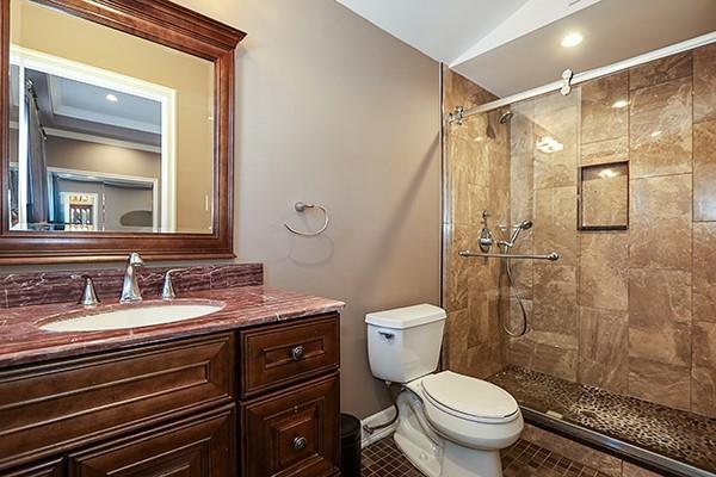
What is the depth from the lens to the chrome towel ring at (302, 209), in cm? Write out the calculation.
Edge pixels: (283, 224), (329, 224)
Physical size across the line of sight ~ 22.2 cm
Size in pixels = 329 - 283 = 46 px
Focal length ~ 360 px
Distance = focal length * physical size / size in pixels = 360 * 22.2 / 46 = 173.7 cm
